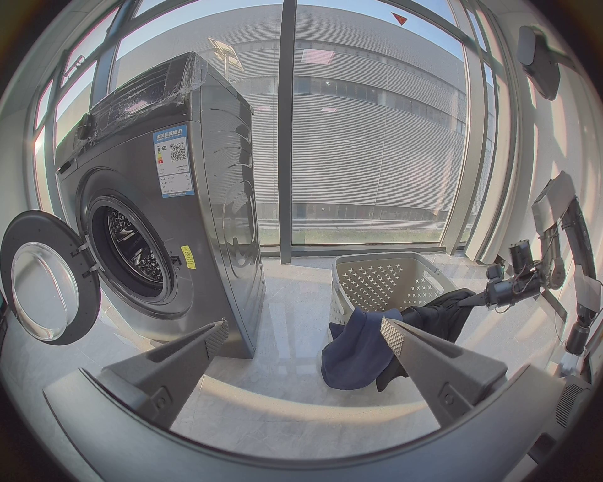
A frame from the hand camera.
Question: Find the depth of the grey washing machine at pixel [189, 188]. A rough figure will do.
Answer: I'd say 22 centimetres.

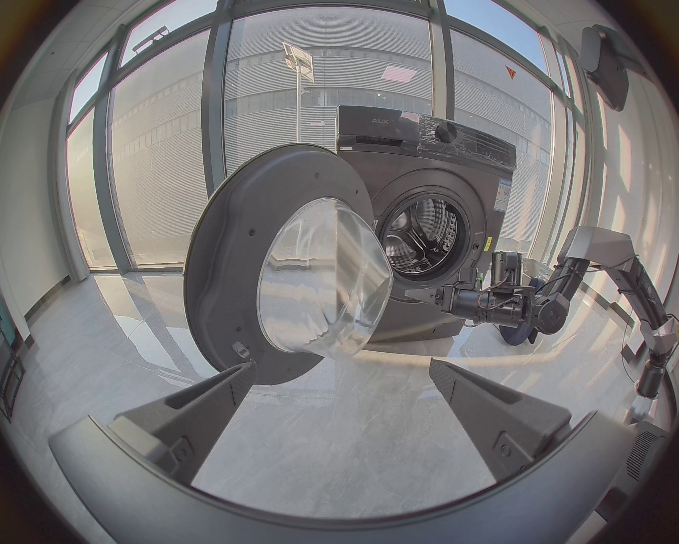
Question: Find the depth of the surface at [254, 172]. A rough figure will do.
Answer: I'd say 19 centimetres.

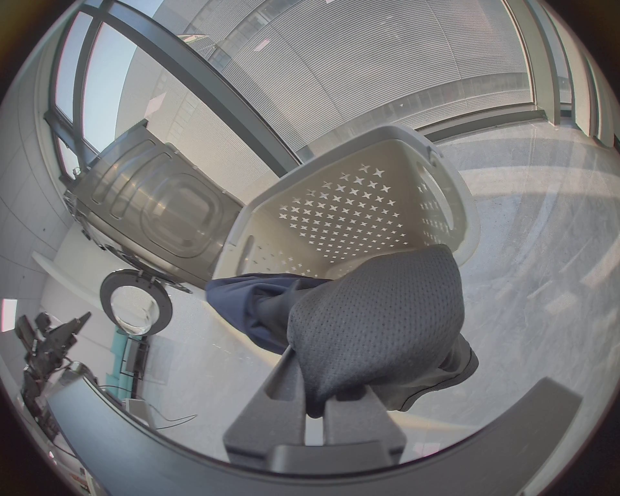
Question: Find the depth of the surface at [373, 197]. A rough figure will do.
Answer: I'd say 32 centimetres.

